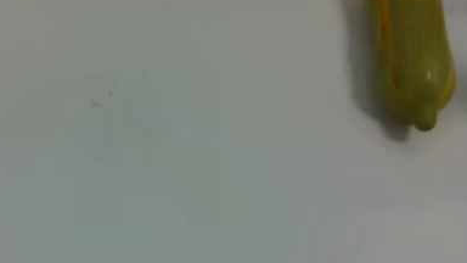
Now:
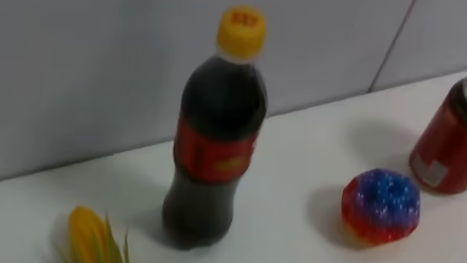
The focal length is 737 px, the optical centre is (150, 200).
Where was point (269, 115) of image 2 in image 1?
out of view
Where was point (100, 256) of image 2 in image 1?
out of view
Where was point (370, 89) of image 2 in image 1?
out of view
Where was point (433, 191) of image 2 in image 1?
out of view
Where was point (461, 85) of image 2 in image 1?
out of view
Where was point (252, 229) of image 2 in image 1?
out of view
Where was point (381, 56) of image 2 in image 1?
out of view
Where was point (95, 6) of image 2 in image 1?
out of view
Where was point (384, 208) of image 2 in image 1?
out of view
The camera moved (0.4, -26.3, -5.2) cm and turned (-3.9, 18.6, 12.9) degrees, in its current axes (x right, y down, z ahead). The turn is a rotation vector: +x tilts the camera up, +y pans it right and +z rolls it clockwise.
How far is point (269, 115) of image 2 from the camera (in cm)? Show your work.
In image 1: out of view, so can't triangulate
Depth by eye ≈ 75.6 cm
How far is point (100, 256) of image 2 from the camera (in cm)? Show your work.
In image 1: out of view, so can't triangulate
Depth by eye ≈ 59.4 cm
